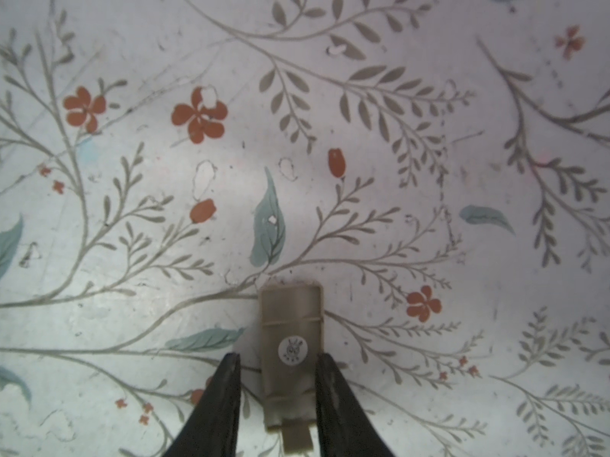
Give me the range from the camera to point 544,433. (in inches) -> 5 in.
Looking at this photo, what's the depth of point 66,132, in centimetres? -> 7 cm.
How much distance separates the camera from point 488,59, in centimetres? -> 10 cm.
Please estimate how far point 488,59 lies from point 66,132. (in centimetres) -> 14 cm.
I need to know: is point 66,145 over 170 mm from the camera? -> No.
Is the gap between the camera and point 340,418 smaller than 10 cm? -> Yes.
